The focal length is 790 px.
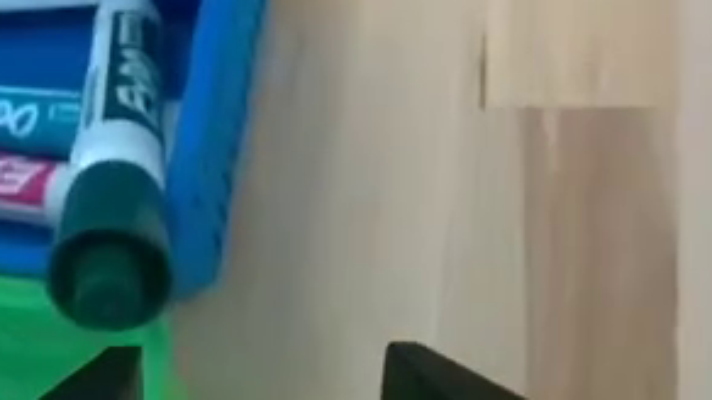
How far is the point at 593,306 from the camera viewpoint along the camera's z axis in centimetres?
16.9

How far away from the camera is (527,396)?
0.539ft

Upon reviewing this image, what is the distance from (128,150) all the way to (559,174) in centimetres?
9.5

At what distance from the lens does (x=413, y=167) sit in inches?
7.34

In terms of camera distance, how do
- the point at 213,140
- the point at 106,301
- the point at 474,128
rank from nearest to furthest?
the point at 106,301, the point at 213,140, the point at 474,128

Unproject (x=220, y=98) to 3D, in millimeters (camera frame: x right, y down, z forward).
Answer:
(-29, -21, 166)

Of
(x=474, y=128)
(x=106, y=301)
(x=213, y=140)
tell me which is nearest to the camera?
(x=106, y=301)

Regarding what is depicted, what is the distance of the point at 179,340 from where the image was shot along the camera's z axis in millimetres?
180

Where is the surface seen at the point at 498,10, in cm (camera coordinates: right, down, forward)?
(3.2, -4.4, 19.8)

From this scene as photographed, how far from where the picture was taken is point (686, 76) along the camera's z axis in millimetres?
184

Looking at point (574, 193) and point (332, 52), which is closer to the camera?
point (574, 193)

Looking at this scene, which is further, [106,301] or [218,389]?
[218,389]

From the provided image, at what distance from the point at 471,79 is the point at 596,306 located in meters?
0.058

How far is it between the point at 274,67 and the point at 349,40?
0.020 meters

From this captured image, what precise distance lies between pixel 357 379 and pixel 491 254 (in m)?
0.039

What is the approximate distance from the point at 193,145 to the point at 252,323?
56mm

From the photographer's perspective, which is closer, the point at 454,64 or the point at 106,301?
the point at 106,301

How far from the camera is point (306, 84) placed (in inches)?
7.86

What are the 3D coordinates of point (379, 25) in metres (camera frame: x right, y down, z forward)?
(0.005, -0.043, 0.202)

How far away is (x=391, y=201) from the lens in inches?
7.26

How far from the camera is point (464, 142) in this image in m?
0.187

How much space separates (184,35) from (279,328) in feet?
0.264

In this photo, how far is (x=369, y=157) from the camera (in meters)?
0.189
